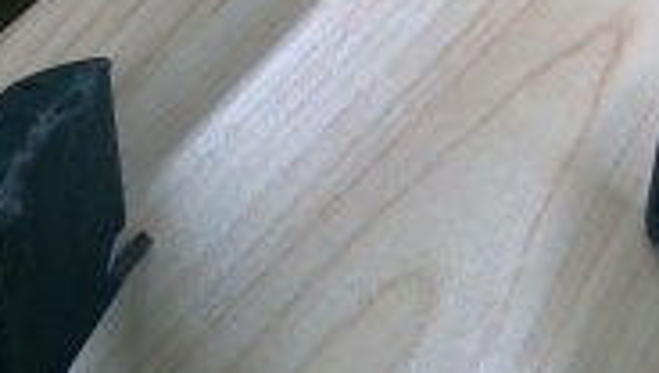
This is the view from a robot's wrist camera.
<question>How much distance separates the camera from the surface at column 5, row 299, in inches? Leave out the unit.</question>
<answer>2.7</answer>
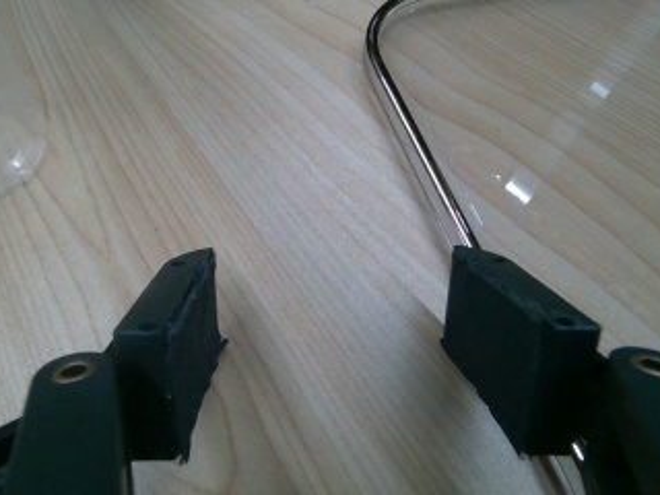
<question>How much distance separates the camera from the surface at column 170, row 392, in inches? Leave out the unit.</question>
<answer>2.5</answer>
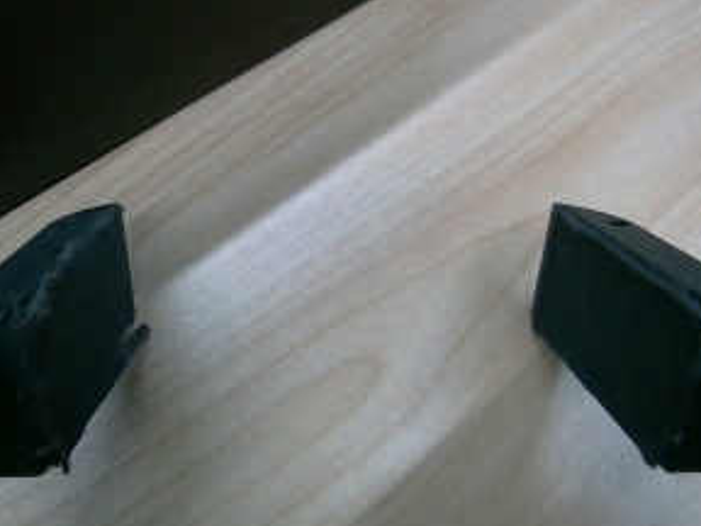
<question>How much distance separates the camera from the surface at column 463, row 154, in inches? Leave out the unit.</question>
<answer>4.7</answer>
